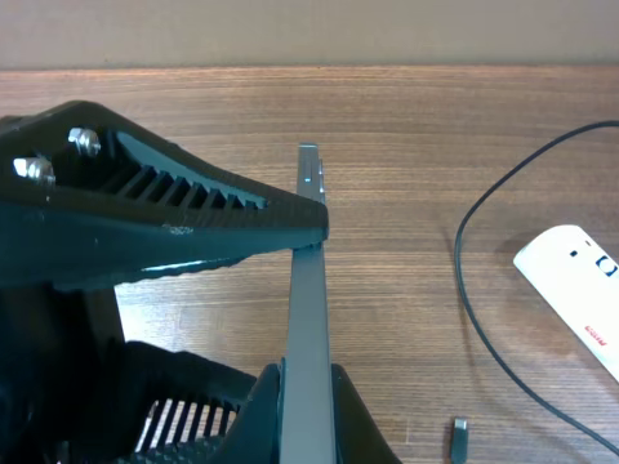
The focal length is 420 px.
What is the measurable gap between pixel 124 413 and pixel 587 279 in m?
0.359

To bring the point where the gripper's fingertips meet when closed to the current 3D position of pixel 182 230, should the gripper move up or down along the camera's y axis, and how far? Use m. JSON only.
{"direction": "up", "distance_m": 0.035}

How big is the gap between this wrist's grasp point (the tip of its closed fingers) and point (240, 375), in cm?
6.6

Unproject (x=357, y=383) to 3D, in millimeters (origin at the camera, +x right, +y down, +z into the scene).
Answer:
(39, 124, 341)

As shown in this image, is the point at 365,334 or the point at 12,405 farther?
the point at 365,334

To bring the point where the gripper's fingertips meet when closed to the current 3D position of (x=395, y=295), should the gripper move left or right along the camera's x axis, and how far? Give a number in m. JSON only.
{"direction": "right", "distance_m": 0.077}

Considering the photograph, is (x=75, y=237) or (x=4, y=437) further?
(x=4, y=437)

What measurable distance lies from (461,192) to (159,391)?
0.350 m

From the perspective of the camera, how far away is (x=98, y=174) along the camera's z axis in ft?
0.345

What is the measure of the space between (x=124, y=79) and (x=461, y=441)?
1.659ft

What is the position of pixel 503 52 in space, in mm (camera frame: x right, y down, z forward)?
(224, -208, 481)

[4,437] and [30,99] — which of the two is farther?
[30,99]

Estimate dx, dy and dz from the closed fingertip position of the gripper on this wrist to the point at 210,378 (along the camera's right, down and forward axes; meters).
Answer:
(-0.035, 0.019, 0.056)

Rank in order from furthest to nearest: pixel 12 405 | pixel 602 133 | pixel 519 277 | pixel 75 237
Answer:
pixel 602 133
pixel 519 277
pixel 12 405
pixel 75 237

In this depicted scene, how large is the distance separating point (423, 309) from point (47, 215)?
1.088ft

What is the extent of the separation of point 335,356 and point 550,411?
17.3 cm

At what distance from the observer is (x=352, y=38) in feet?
1.517

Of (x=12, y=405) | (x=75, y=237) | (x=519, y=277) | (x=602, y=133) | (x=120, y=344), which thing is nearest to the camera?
(x=75, y=237)

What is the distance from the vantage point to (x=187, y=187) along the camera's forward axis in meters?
0.110

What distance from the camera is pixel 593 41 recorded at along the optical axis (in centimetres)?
46.9

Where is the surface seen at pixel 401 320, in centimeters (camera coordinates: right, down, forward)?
(8.0, 7.6, 36.3)

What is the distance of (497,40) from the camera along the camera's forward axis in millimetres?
466

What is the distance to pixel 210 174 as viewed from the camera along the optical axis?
111mm

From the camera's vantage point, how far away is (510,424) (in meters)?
0.327

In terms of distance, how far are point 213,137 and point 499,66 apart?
0.339 m

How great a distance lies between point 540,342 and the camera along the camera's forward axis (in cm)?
35.2

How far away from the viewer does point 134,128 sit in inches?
4.52
